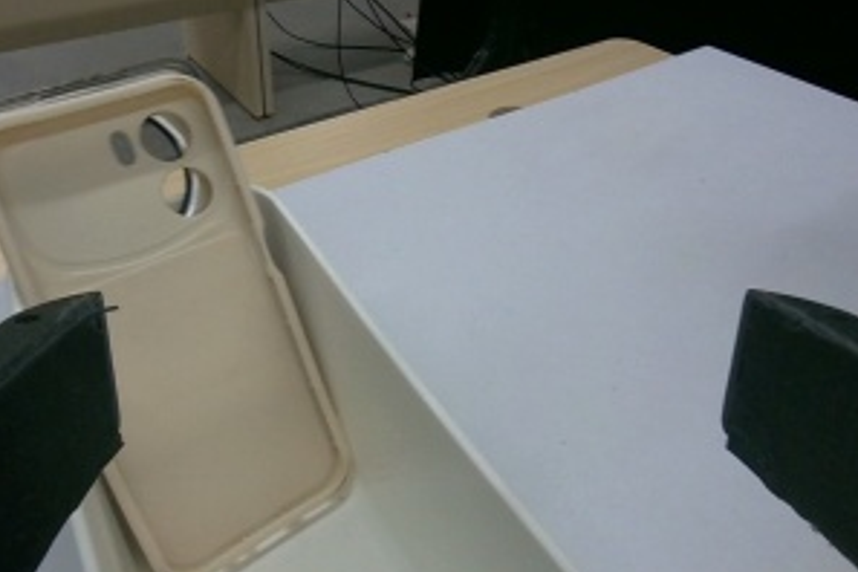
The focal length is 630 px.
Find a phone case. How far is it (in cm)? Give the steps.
Position in the image: (102, 157)
Edge pixels: (76, 87), (252, 555)
Apparent size = √((252 - 76)² + (555 - 87)²) = 500 px
True size ≈ 17.6 cm
Distance from the camera = focal length · true size / apparent size = 630 · 17.6 / 500 = 22.2 cm
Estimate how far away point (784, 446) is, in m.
0.08
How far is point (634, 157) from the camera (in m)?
0.46
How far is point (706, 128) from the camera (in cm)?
49.5
